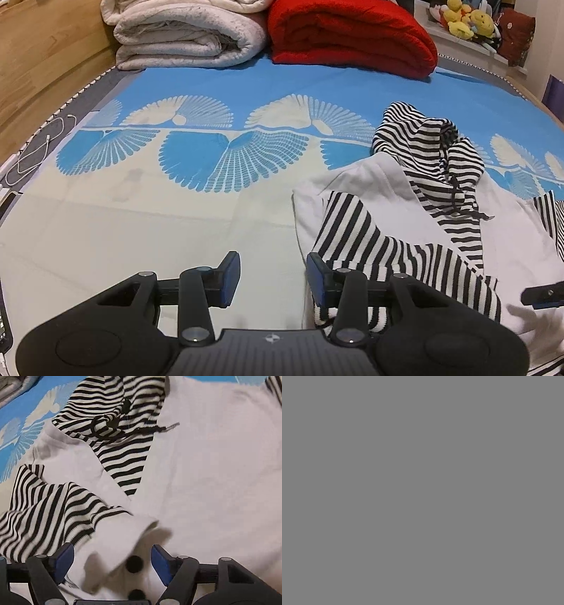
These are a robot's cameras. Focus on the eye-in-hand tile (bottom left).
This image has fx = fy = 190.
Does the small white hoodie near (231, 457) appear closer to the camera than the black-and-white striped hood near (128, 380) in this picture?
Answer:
yes
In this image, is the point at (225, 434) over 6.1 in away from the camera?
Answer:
yes
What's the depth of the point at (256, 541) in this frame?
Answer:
0.161 m
